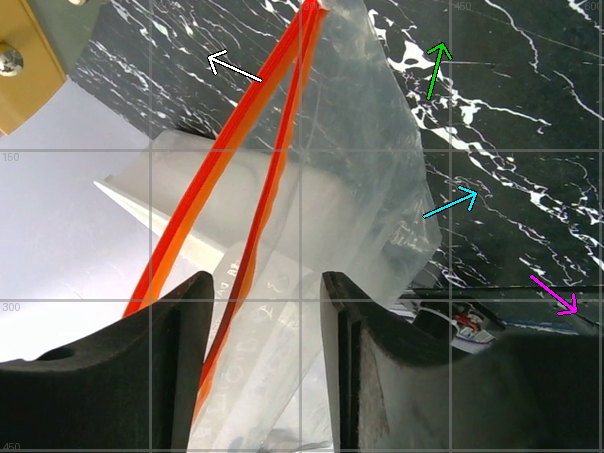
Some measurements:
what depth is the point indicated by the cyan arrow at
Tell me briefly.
It's 0.335 m away.
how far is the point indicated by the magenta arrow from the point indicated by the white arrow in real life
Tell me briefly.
That's roughly 0.433 m.
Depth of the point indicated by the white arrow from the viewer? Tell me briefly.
Roughly 0.401 m from the viewpoint.
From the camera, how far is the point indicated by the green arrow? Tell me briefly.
That's 0.235 m.
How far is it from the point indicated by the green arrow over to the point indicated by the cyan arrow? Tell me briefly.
I'd say 0.140 m.
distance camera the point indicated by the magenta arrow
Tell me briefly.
Roughly 0.397 m from the viewpoint.
